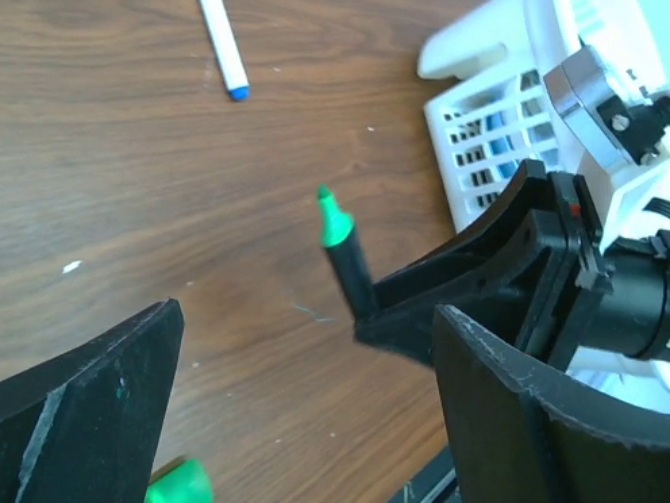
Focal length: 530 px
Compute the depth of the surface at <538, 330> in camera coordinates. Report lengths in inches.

9.1

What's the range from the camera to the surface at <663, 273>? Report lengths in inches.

9.2

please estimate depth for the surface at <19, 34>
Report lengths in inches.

10.3

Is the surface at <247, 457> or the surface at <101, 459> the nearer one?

surface at <101, 459>

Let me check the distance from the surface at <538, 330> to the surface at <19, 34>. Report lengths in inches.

11.5

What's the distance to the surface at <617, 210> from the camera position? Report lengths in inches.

8.2

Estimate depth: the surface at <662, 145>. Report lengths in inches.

7.6

